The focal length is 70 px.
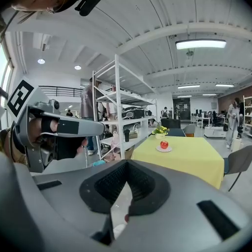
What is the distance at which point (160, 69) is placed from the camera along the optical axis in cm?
247.9

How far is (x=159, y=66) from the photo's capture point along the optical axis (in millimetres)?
2321

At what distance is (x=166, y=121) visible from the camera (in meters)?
1.643

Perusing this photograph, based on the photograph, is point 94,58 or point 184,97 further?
point 184,97

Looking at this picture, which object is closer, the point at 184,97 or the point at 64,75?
the point at 64,75

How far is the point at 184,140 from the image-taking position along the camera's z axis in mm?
812

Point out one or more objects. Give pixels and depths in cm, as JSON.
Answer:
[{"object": "flower pot", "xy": [159, 131], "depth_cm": 97.5}]

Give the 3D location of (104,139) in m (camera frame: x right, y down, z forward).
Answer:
(-0.406, 0.264, 1.406)

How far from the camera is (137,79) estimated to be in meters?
1.416

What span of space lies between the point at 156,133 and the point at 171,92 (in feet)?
20.441

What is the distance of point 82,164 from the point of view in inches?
49.54

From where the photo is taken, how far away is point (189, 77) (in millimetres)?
2734

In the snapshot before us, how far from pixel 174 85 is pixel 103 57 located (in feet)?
14.256

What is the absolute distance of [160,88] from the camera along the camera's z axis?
15.626 ft

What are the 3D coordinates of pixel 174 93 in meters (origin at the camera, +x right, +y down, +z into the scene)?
(4.048, -2.750, 5.338)

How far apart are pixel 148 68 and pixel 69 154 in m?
3.515

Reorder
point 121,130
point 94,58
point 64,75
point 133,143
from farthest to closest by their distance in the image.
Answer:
point 64,75 > point 94,58 > point 133,143 > point 121,130

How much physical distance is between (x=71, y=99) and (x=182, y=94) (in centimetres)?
906.4
